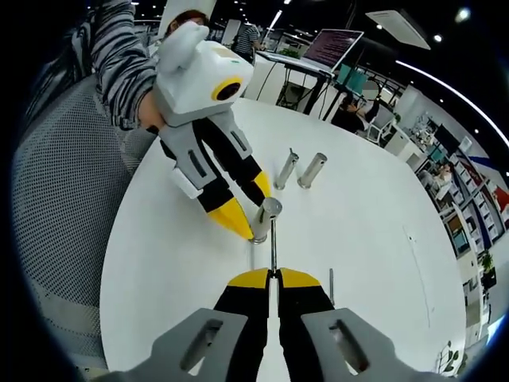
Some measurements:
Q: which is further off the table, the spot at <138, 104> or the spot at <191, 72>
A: spot at <191, 72>
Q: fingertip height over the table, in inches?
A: 2.0
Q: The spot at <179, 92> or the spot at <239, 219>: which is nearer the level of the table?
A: spot at <239, 219>
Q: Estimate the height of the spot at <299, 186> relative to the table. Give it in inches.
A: 0.0
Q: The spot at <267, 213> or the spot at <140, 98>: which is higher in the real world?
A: spot at <140, 98>
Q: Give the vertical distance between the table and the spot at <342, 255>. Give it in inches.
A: 0.0
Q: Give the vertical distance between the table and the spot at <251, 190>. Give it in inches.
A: 1.8
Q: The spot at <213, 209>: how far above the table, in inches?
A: 2.3
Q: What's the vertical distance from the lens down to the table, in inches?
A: 7.1
